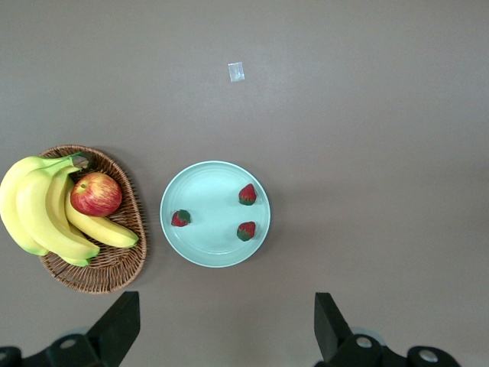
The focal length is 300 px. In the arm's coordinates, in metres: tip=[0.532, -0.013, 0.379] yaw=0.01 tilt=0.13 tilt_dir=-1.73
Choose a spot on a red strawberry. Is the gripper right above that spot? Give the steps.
Red strawberry: pixel (247, 195)
Going straight down, the gripper lands at: (245, 177)
Gap right in the picture ≈ 0.003 m
Gap up in the picture ≈ -0.028 m
Picture right, in the arm's axes = (cos(yaw), sin(yaw)) = (cos(0.01), sin(0.01)) = (1.000, 0.010)
Picture up, in the arm's axes = (-sin(yaw), cos(yaw)) = (-0.010, 1.000)
Move = gap right · picture right + gap up · picture up = 0.003 · (1.000, 0.010) + (-0.028) · (-0.010, 1.000) = (0.003, -0.028) m
New position = tip + move = (0.532, -0.013) + (0.003, -0.028) = (0.535, -0.041) m
Length of the move = √(0.003² + (-0.028)²) = 0.028 m
Lined up (within 0.02 m)? 0.028 ≥ 0.02, so no
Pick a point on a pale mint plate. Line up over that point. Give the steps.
Pale mint plate: pixel (206, 189)
Going straight down, the gripper lands at: (245, 177)
Gap right in the picture ≈ -0.072 m
Gap up in the picture ≈ -0.022 m
Picture right, in the arm's axes = (cos(yaw), sin(yaw)) = (cos(0.01), sin(0.01)) = (1.000, 0.010)
Picture up, in the arm's axes = (-sin(yaw), cos(yaw)) = (-0.010, 1.000)
Move = gap right · picture right + gap up · picture up = -0.072 · (1.000, 0.010) + (-0.022) · (-0.010, 1.000) = (-0.072, -0.023) m
New position = tip + move = (0.532, -0.013) + (-0.072, -0.023) = (0.460, -0.036) m
Length of the move = √((-0.072)² + (-0.023)²) = 0.076 m
Lined up before moving (within 0.02 m)? 0.076 ≥ 0.02, so no
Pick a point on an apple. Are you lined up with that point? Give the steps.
Apple: pixel (95, 196)
Going straight down, the gripper lands at: (245, 177)
Gap right in the picture ≈ -0.239 m
Gap up in the picture ≈ -0.015 m
Picture right, in the arm's axes = (cos(yaw), sin(yaw)) = (cos(0.01), sin(0.01)) = (1.000, 0.010)
Picture up, in the arm's axes = (-sin(yaw), cos(yaw)) = (-0.010, 1.000)
Move = gap right · picture right + gap up · picture up = -0.239 · (1.000, 0.010) + (-0.015) · (-0.010, 1.000) = (-0.239, -0.017) m
New position = tip + move = (0.532, -0.013) + (-0.239, -0.017) = (0.293, -0.030) m
Length of the move = √((-0.239)² + (-0.017)²) = 0.240 m
Lined up (within 0.02 m)? 0.240 ≥ 0.02, so no
